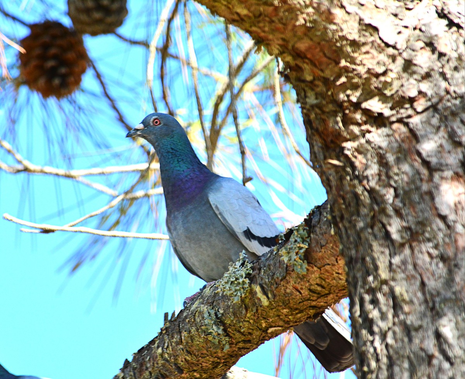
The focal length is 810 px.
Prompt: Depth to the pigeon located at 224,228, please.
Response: 33.1 inches

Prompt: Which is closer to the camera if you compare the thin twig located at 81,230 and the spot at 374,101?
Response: the spot at 374,101

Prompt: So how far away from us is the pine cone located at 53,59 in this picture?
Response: 31.5 inches

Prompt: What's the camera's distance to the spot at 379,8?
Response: 19.0 inches

